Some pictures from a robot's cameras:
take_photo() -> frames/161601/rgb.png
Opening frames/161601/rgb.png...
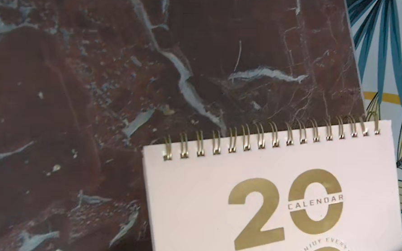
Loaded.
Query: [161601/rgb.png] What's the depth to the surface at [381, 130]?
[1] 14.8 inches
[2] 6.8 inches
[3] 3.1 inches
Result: 2
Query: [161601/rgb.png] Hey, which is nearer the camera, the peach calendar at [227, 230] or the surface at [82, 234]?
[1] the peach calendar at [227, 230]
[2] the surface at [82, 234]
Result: 1
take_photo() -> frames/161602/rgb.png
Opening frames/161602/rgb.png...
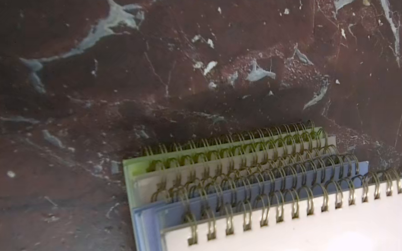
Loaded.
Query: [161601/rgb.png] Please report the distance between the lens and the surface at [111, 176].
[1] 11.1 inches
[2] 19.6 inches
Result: 1
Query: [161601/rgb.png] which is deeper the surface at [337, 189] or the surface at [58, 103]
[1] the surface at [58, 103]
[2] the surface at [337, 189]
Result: 1
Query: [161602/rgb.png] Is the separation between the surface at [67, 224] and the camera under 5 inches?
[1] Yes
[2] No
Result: 2
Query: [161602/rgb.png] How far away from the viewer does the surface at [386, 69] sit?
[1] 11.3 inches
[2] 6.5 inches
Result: 1
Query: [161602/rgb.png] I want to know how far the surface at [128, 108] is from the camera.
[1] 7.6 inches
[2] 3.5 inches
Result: 1
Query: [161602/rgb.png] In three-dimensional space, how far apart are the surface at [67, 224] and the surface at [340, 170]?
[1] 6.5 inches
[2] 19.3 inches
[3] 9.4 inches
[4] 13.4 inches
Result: 1
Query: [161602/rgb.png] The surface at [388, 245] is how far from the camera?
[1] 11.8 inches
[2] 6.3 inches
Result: 2
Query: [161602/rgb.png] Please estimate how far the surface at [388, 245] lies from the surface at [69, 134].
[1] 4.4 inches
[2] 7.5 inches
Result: 2
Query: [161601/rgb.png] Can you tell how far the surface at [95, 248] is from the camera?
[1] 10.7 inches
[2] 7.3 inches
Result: 1
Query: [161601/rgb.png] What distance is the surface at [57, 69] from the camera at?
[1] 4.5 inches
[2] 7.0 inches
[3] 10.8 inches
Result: 3
